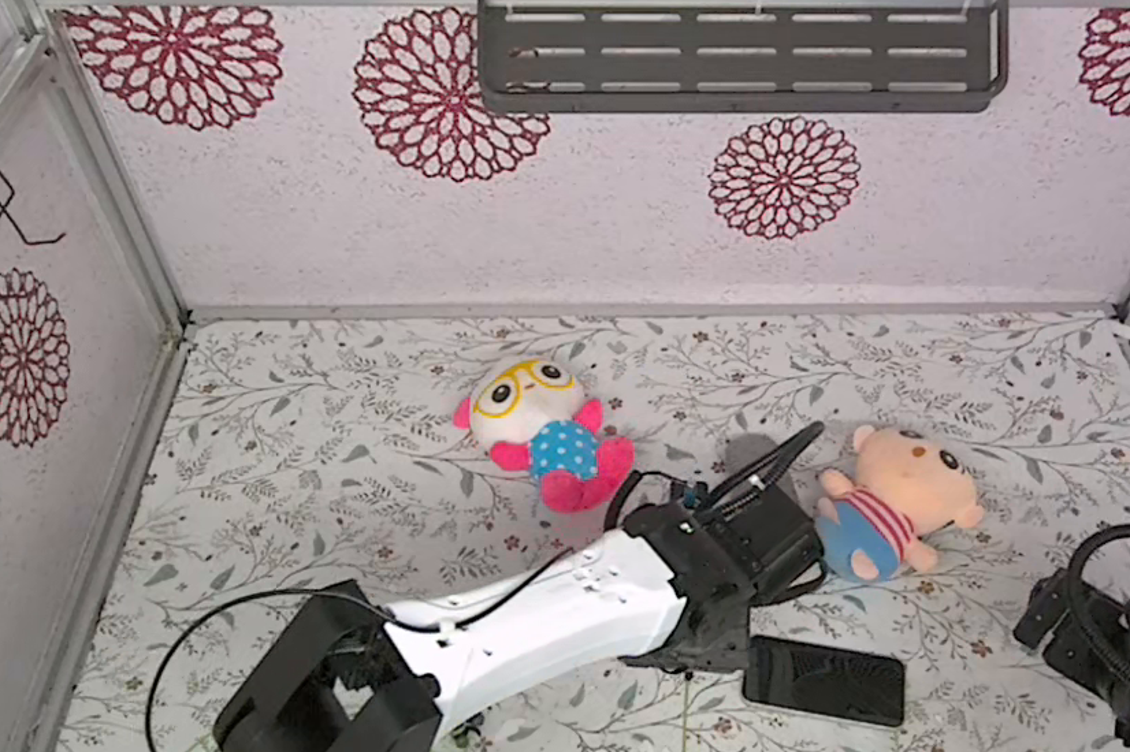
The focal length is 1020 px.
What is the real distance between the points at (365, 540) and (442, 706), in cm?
57.6
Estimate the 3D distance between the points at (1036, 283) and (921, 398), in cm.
25.6
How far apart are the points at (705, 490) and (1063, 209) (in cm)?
64.7
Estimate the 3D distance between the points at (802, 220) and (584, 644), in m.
0.763
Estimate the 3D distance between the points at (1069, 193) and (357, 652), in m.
0.981
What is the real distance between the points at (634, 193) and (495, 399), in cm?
29.4
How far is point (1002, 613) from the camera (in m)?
0.982
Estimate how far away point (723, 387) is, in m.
1.172
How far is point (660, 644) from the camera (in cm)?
61.1
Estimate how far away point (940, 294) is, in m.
1.278
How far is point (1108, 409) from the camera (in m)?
1.146
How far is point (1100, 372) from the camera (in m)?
1.177
